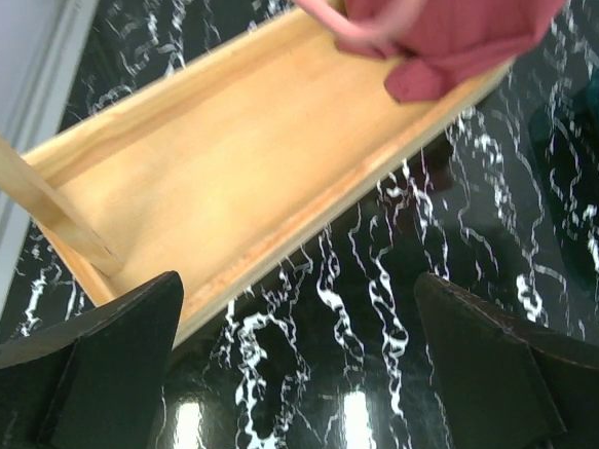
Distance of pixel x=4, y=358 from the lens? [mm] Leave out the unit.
71

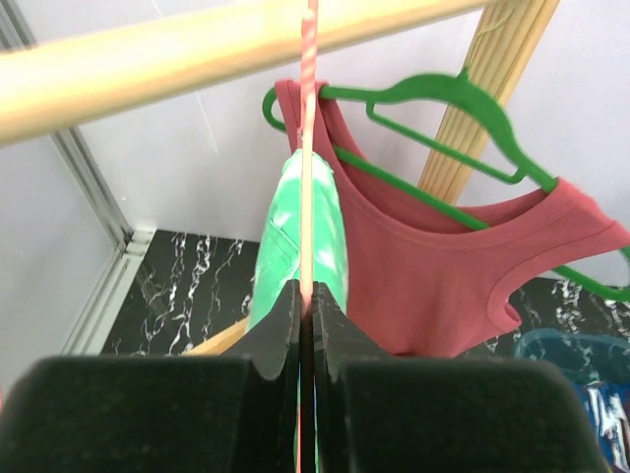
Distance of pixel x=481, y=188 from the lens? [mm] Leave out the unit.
623

